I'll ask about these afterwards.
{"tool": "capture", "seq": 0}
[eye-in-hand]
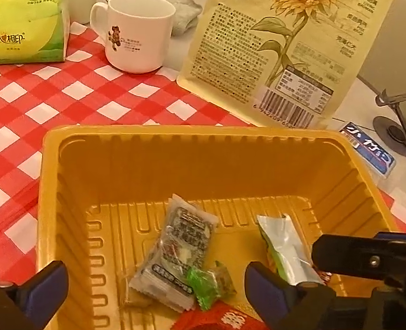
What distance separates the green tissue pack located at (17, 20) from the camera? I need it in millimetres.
Around 364 millimeters
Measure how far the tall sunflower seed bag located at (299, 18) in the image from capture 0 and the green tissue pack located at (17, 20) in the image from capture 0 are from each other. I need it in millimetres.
Around 333 millimeters
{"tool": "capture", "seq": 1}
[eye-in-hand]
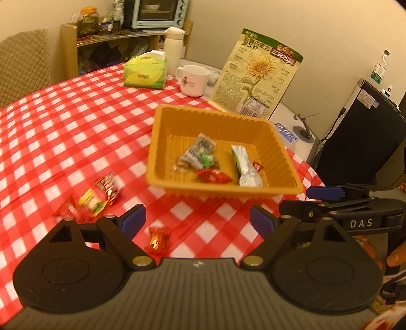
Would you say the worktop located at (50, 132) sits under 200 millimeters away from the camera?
Nope
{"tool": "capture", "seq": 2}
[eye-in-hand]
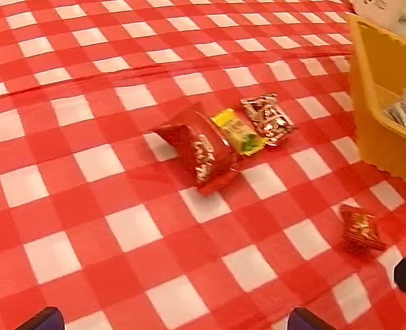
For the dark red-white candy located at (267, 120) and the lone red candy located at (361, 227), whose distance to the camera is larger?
The dark red-white candy
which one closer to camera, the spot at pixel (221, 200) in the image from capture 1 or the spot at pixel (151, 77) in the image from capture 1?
The spot at pixel (221, 200) in the image from capture 1
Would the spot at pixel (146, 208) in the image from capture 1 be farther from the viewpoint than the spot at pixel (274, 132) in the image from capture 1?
Nope
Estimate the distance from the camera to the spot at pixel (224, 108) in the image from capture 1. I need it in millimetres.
Around 560 millimeters
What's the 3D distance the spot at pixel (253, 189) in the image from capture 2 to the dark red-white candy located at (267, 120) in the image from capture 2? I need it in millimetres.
Around 71 millimeters
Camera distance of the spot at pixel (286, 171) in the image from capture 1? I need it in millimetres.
Around 355 millimeters
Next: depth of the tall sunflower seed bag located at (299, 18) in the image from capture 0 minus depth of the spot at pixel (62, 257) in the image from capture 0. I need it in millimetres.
Around 171 millimeters
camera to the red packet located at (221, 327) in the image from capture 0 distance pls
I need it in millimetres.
Around 216 millimeters
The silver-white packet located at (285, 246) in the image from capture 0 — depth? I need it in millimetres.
Around 281 millimeters
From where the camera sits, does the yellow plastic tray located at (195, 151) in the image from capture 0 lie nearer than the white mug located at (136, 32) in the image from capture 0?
Yep
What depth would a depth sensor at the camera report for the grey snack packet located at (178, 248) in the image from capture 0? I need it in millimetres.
Around 253 millimeters
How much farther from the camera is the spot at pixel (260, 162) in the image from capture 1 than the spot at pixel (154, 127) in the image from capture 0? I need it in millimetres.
157 millimeters
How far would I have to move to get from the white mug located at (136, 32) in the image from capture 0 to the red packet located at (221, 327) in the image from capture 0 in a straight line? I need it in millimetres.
Around 329 millimeters
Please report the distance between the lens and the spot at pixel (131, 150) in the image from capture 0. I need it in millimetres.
Around 275 millimeters
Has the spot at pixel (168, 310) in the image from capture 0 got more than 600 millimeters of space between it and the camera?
Nope
